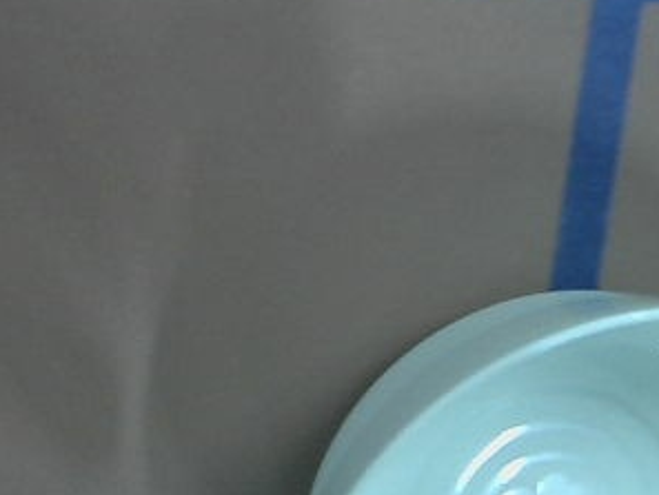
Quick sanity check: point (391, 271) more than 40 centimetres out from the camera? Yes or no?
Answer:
No
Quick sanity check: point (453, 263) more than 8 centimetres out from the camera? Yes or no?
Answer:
Yes
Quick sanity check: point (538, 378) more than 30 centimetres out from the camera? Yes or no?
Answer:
No
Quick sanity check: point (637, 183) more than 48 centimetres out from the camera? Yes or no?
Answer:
No
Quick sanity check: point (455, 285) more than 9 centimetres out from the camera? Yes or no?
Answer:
Yes
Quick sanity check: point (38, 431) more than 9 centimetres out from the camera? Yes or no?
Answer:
Yes
